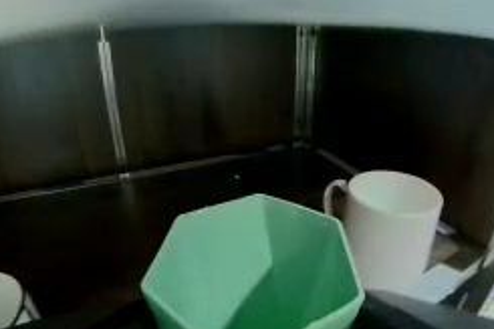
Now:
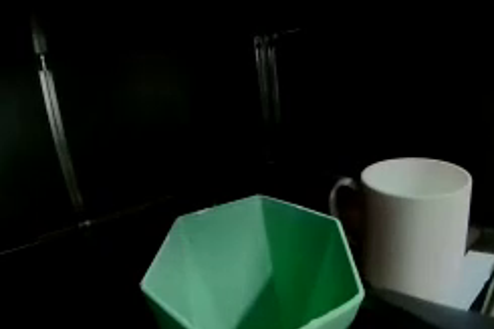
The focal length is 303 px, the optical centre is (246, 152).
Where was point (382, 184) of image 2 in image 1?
[364, 196]
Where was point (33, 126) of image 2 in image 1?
[88, 86]
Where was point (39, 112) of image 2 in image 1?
[94, 74]
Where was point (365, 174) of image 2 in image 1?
[353, 183]
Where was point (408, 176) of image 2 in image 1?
[389, 192]
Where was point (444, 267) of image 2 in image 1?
[408, 279]
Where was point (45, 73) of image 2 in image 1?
[103, 43]
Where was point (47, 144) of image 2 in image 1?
[99, 103]
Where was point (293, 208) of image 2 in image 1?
on the gripper
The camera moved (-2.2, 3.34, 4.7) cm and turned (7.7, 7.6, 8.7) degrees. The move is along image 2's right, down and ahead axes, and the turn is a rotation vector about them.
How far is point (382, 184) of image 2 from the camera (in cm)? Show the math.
In image 1: (364, 196)
Lens distortion: too large to triangulate
Depth by eye ≈ 21.8 cm
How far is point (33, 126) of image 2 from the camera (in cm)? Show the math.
In image 1: (88, 86)
Lens distortion: too large to triangulate
Depth by eye ≈ 36.2 cm
